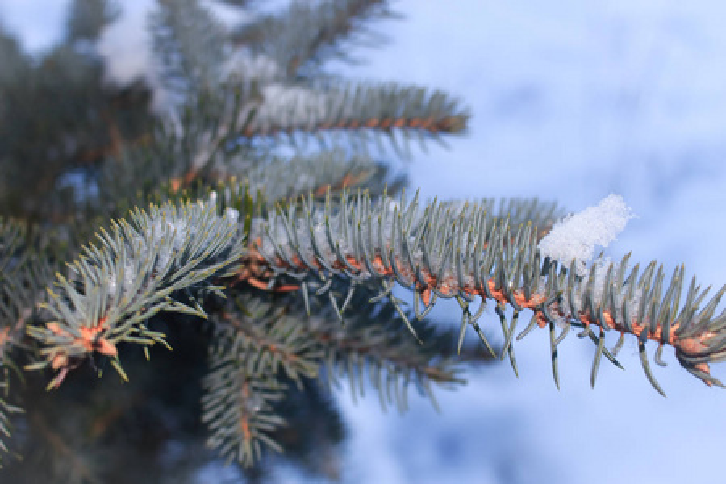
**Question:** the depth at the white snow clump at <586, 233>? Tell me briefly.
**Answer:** I'd estimate 26.0 cm.

